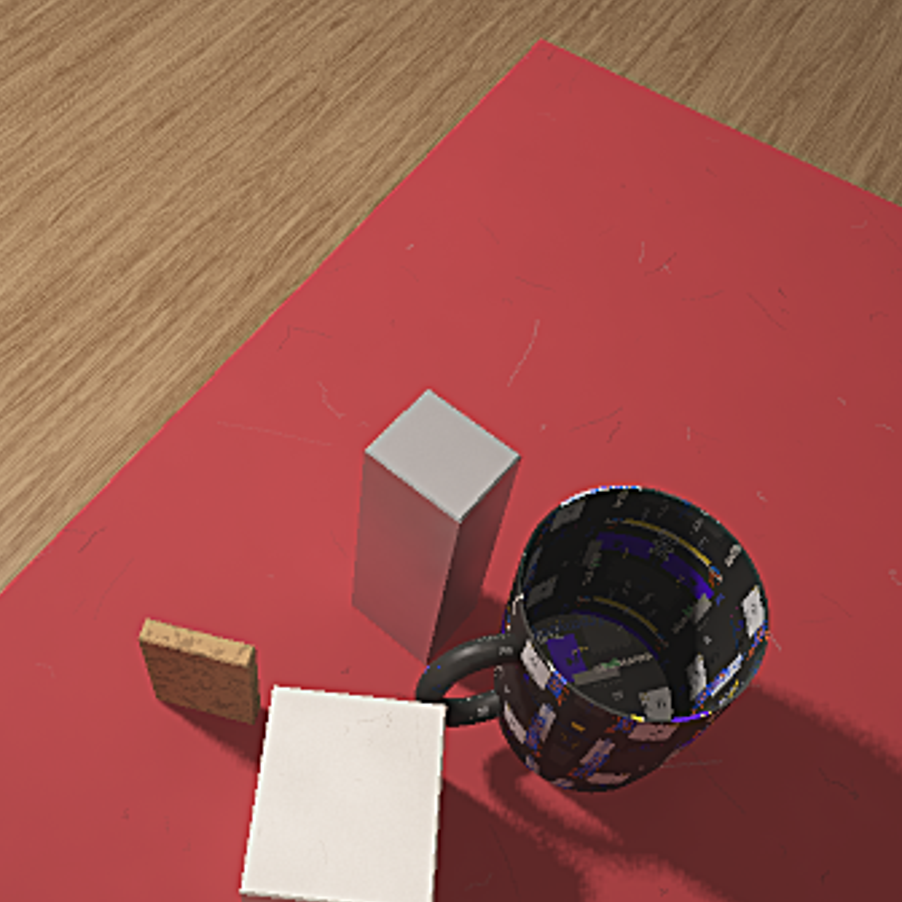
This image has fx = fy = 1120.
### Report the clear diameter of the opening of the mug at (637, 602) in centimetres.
7.9

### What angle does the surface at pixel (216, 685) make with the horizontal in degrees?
90

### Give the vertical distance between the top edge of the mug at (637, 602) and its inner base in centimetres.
9.4

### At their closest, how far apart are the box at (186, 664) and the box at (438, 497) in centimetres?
5.4

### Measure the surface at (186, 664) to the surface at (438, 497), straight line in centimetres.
11.3

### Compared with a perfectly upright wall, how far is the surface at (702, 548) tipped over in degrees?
1

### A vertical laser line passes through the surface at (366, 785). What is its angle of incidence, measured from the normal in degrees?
0

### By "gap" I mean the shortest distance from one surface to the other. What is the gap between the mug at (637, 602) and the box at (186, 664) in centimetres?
5.6

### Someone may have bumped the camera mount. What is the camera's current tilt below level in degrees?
58

